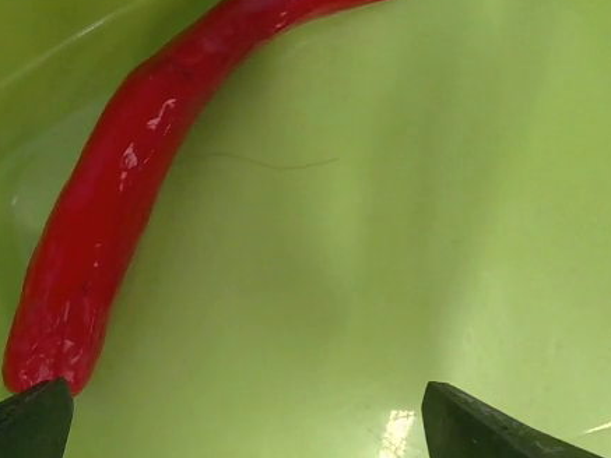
Pushing the lime-green tub at (x=504, y=196) from its left side in the image, would it travel toward the edge or the middle of the photo? -> the edge
Is a left pan the correct fix for the red chili at (x=95, y=224) being off-centre? -> yes
Turning the photo upside down by flipping it top to bottom, on which side would the red chili at (x=95, y=224) appear, left or right? -> left
